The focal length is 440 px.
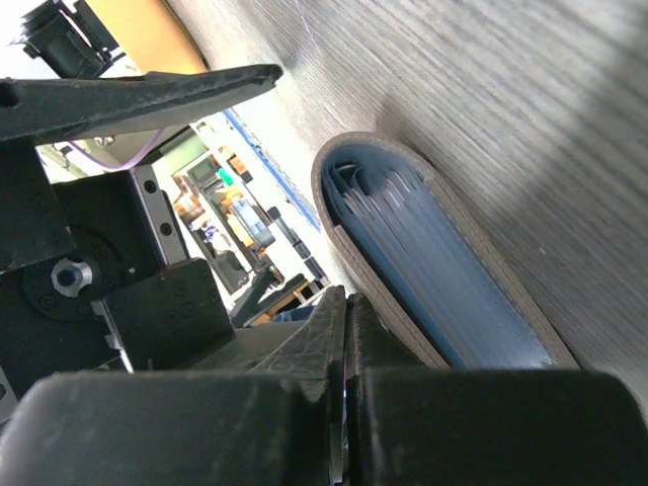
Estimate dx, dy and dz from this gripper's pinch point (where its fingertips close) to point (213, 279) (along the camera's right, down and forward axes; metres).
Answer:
(-0.059, -0.002, 0.062)

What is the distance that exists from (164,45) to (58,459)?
34.2cm

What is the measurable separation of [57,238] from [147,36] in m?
0.215

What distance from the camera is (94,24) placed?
0.549 m

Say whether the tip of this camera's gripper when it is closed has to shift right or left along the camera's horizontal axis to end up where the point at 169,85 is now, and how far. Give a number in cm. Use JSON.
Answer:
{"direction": "left", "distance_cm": 5.6}

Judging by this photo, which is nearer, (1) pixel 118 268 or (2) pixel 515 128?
(2) pixel 515 128

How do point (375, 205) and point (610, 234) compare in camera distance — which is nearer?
point (610, 234)

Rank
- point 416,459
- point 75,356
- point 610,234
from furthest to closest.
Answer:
point 75,356 → point 610,234 → point 416,459

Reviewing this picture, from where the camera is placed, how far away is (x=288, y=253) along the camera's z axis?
122.4cm

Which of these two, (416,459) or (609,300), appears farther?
(609,300)

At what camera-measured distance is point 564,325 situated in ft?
0.272

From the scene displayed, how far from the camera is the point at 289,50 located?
0.416ft

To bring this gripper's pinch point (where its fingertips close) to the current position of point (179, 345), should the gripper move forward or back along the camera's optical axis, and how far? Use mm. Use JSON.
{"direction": "forward", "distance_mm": 44}

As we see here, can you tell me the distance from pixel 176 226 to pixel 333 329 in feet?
0.423

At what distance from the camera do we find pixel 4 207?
15.0 centimetres

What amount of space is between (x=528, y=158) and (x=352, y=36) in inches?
1.72

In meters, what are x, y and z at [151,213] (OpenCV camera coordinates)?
(-0.076, -0.013, 0.200)

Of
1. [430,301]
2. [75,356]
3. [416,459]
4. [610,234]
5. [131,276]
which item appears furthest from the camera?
[131,276]

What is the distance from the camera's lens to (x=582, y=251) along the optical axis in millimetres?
61

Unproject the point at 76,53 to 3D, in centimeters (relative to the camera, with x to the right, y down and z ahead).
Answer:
(-29.2, -22.5, 53.8)

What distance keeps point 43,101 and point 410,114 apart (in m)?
0.117

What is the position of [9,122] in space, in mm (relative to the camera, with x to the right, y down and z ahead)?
(-94, -36, 137)

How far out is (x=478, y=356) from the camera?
0.090 m

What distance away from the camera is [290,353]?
0.091m

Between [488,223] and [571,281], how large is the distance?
0.020 metres

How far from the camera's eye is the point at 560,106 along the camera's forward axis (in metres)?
0.047

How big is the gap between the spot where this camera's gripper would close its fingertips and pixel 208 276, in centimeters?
8.5
